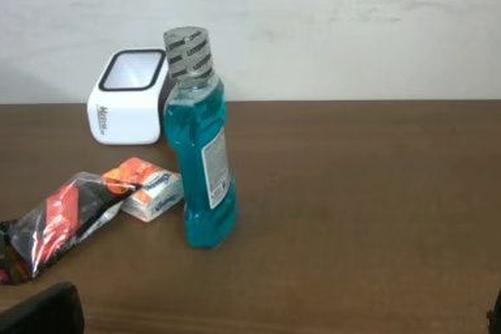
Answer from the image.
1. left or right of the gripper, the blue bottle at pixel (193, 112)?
left
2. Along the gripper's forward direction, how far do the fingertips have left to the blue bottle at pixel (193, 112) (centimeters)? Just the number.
20.9
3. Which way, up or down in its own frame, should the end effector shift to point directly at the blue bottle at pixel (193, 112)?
down
